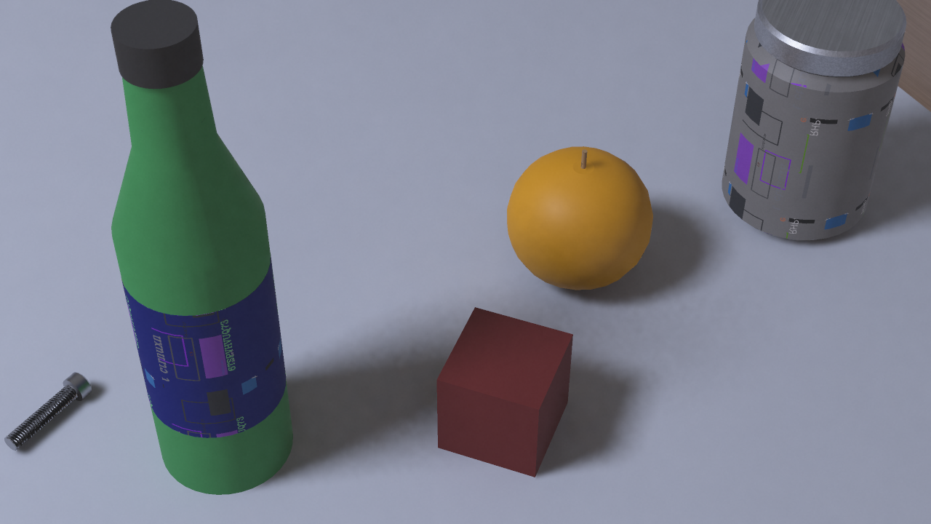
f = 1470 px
Which is further off, the bottle at pixel column 196, row 266 or the jar at pixel column 812, row 113?
A. the jar B. the bottle
-> A
Which is further off, the cube at pixel column 503, row 391 or the spot at pixel column 786, row 293?
A. the spot at pixel column 786, row 293 B. the cube at pixel column 503, row 391
-> A
Which is further off, the spot at pixel column 698, row 112 or the spot at pixel column 570, row 181?
A. the spot at pixel column 698, row 112 B. the spot at pixel column 570, row 181
-> A
Which is further off, the spot at pixel column 351, row 256 or the spot at pixel column 316, row 52?
A. the spot at pixel column 316, row 52 B. the spot at pixel column 351, row 256
-> A
Which is further off, the bolt at pixel column 49, row 410 or the spot at pixel column 400, row 196?
A. the bolt at pixel column 49, row 410 B. the spot at pixel column 400, row 196
-> B
What's the depth of the spot at pixel column 872, row 101 in this frame?
A. 169 millimetres B. 705 millimetres C. 345 millimetres D. 83 millimetres
-> B
If you measured straight from the cube at pixel column 503, row 391 to the bolt at pixel column 49, row 410 with a ruler, what would you get?
A. 57 millimetres B. 110 millimetres C. 212 millimetres D. 408 millimetres
-> C
How far are the bottle at pixel column 196, row 266 and the jar at pixel column 812, row 113 from each other?
A. 609 millimetres B. 316 millimetres C. 2263 millimetres D. 1174 millimetres
-> B
